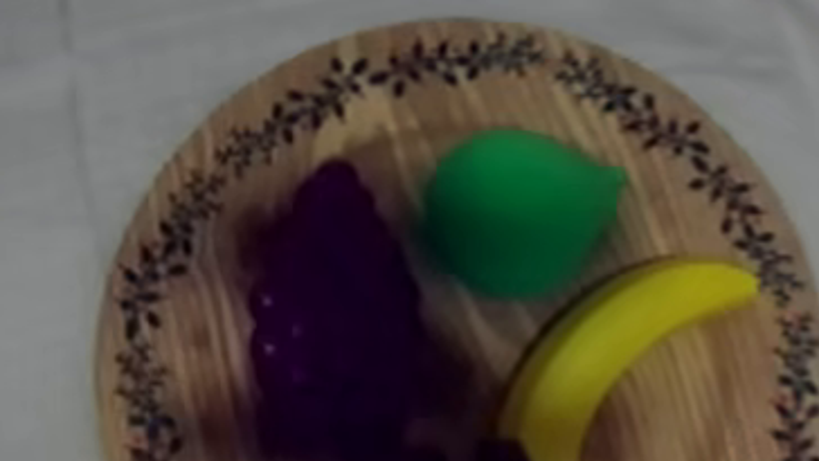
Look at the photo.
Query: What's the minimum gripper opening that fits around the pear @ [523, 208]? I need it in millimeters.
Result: Maybe 68 mm.
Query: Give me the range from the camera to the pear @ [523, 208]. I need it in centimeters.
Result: The depth is 31.2 cm.
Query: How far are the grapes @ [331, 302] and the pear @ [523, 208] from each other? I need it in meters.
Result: They're about 0.075 m apart.
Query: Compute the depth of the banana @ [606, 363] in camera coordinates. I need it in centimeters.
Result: About 32.3 cm.
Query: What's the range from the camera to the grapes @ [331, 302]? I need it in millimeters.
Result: Roughly 301 mm from the viewpoint.
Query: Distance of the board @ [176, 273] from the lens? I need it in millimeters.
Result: Close to 332 mm.
